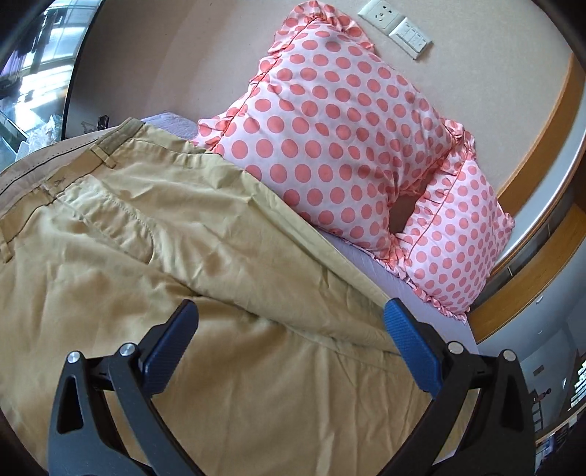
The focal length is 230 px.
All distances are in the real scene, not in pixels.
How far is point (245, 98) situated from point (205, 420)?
442 mm

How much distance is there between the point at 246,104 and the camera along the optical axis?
311 mm

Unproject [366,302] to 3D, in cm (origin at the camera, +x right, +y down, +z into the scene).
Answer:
(10.6, 9.0, 30.0)

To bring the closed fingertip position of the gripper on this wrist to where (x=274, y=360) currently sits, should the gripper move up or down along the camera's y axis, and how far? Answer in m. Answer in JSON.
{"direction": "down", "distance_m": 0.072}

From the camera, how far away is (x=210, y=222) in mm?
242

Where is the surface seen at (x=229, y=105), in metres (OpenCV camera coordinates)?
(-0.143, -0.304, 0.430)

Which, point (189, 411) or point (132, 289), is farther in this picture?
point (132, 289)

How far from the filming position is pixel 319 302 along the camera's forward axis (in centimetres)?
23.4

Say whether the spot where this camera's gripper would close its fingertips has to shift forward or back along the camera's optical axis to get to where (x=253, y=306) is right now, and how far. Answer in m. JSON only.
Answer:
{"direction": "forward", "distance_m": 0.058}

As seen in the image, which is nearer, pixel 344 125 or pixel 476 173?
pixel 344 125

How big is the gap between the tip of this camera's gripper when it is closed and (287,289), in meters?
0.088

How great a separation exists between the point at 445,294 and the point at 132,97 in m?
0.972

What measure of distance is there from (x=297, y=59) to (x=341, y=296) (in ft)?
1.300

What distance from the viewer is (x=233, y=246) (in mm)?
233

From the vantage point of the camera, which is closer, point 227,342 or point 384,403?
point 227,342

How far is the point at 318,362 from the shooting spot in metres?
0.199

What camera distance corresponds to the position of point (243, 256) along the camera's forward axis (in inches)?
8.75

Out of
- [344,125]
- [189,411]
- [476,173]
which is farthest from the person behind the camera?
[476,173]

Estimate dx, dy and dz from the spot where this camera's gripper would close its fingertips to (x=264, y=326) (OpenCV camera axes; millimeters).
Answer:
(-25, 45, 62)

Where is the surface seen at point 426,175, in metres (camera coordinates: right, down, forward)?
(0.330, -0.158, 0.466)

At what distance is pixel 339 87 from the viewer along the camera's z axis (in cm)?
31.6

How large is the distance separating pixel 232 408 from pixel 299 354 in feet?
0.283

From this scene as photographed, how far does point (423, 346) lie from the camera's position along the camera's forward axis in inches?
2.65

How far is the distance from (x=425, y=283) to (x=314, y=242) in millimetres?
333

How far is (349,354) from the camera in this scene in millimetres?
227

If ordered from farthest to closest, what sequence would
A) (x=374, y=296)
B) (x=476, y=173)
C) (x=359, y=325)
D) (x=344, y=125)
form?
(x=476, y=173)
(x=344, y=125)
(x=374, y=296)
(x=359, y=325)

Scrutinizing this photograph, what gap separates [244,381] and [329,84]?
0.423 m
